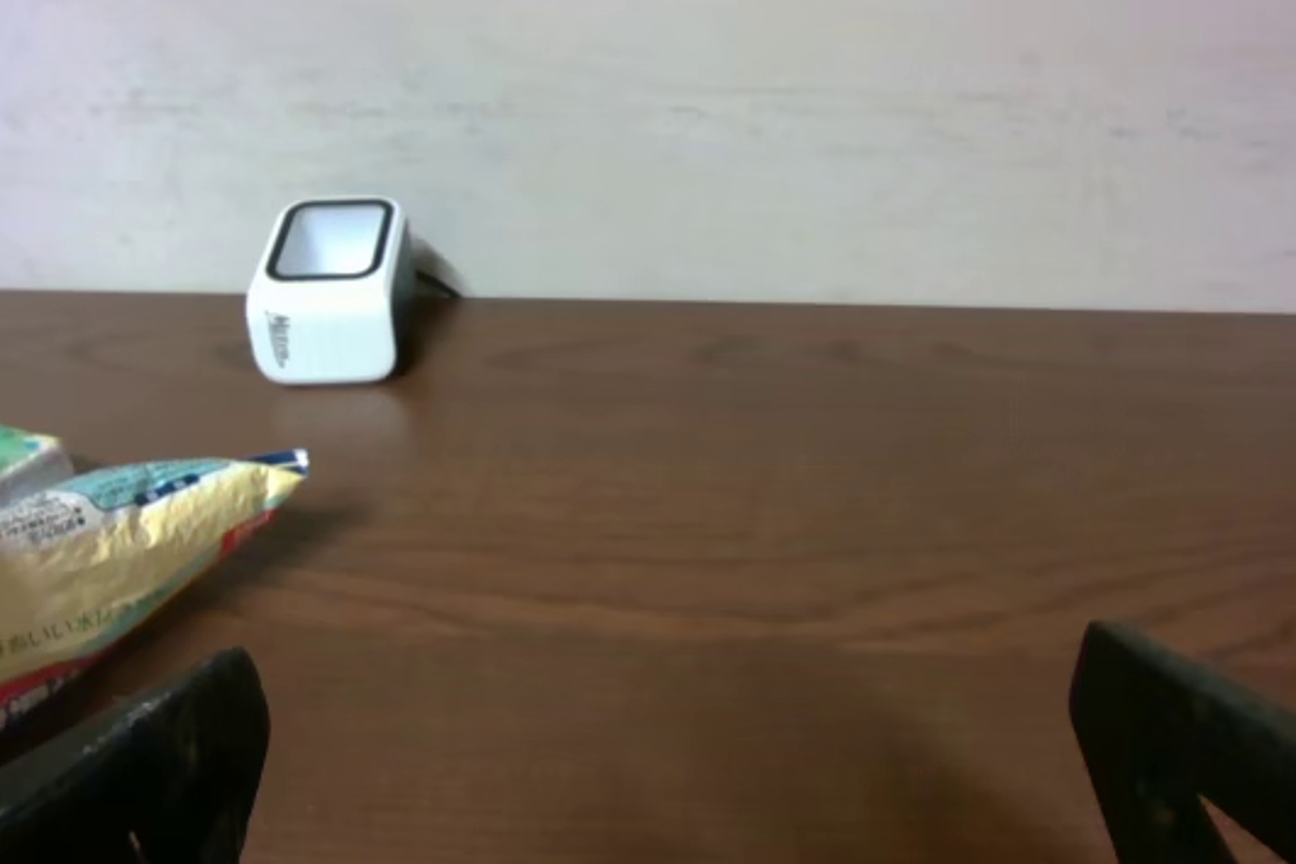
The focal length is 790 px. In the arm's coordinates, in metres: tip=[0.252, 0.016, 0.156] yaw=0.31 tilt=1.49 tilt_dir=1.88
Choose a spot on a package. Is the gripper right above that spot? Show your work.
Package: pixel (10, 596)
Where the gripper would land: below the picture
Offset right in the picture ≈ -0.204 m
Offset up in the picture ≈ 0.122 m
Picture right, in the arm's axes = (cos(yaw), sin(yaw)) = (cos(0.31), sin(0.31)) = (0.952, 0.305)
Picture up, in the arm's axes = (-sin(yaw), cos(yaw)) = (-0.305, 0.952)
Move = offset right × picture right + offset up × picture up = -0.204 × (0.952, 0.305) + 0.122 × (-0.305, 0.952) = (-0.231, 0.054) m
New position = tip + move = (0.252, 0.016) + (-0.231, 0.054) = (0.021, 0.070) m
Length of the move = √((-0.231)² + 0.054²) = 0.237 m
Lined up (within 0.02 m)? 0.237 ≥ 0.02, so no
